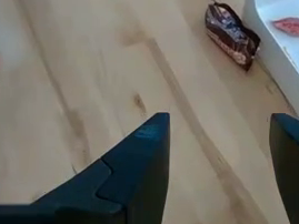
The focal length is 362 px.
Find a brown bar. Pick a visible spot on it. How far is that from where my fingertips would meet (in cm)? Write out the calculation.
Where the fingertips would meet: at (231, 136), depth ≈ 10.9 cm
Brown bar: at (230, 35), depth ≈ 39.7 cm
Ahead = object depth - fingertip depth = 39.7 - 10.9 = 28.8 cm
Right of the fingertips ≈ 2.7 cm
Down from the fingertips ≈ -6.3 cm
Total distance = sqrt(ahead^2 + right^2 + down^2) = sqrt(28.8^2 + 2.7^2 + (-6.3)^2) = 29.6 cm
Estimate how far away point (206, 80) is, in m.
0.397
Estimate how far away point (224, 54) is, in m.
0.415
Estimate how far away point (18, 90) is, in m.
0.367
